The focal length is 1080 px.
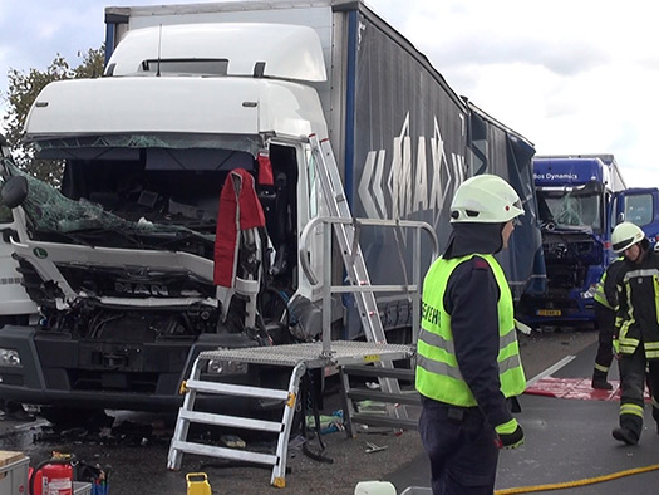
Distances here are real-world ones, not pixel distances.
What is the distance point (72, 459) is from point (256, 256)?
2.14 meters

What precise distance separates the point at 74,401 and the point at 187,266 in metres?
1.37

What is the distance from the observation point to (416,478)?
723 cm

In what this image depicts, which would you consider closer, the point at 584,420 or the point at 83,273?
the point at 83,273

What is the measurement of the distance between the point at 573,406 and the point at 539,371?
3.18 meters

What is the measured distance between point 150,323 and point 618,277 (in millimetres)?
3960

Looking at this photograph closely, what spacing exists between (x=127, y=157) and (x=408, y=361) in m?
3.20

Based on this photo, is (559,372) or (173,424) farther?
(559,372)

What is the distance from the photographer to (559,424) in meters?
9.70

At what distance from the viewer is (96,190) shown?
28.1 feet

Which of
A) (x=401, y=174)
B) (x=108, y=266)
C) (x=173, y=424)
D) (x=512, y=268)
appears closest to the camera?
(x=108, y=266)

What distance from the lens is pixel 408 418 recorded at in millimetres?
8873

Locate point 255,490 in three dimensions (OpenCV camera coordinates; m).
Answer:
(-0.46, 1.52, 6.73)

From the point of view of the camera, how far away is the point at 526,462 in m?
7.93

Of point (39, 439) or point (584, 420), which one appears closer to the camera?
point (39, 439)

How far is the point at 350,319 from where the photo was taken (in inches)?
368

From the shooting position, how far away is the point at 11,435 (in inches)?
336

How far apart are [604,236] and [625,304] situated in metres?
11.6

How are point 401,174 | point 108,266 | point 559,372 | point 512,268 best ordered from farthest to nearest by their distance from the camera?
point 512,268
point 559,372
point 401,174
point 108,266

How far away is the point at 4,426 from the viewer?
890 cm

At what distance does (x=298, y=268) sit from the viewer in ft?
26.8

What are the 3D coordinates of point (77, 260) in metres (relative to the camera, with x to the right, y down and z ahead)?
(-1.76, 0.09, 7.50)

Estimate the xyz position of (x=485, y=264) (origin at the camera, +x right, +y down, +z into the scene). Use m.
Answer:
(0.62, 0.07, 4.30)
